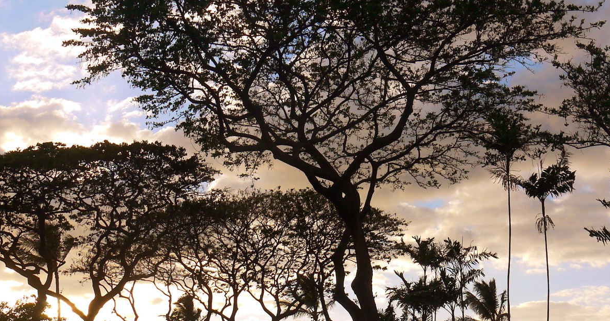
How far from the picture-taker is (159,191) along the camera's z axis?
28.5m

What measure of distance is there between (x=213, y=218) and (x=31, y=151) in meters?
7.96

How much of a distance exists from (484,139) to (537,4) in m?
4.67

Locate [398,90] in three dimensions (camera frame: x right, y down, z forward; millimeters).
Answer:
(2838, -2124, 19833)

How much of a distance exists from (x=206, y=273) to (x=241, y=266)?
1759 mm

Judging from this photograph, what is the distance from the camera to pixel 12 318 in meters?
29.8

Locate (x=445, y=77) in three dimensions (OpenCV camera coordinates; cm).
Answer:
(415, -246, 1936)

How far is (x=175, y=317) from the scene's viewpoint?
33410 millimetres

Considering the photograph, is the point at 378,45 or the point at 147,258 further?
the point at 147,258

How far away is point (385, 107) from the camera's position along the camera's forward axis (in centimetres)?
2050

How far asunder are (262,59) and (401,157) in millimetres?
6133

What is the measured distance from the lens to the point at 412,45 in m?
18.5

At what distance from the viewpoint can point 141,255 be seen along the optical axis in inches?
1176

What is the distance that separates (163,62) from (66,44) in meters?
2.82

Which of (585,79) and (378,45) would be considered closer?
(378,45)

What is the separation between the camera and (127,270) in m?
29.5

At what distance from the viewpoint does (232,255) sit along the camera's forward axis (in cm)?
3164

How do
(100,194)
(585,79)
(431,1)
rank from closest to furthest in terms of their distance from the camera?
1. (431,1)
2. (585,79)
3. (100,194)

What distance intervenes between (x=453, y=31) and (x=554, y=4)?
119 inches

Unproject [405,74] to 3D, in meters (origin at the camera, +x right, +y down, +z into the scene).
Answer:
(2.93, -2.53, 19.17)

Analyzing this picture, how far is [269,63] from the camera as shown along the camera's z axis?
18.6m

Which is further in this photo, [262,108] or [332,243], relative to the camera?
[332,243]

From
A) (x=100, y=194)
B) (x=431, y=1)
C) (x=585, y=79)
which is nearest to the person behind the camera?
(x=431, y=1)
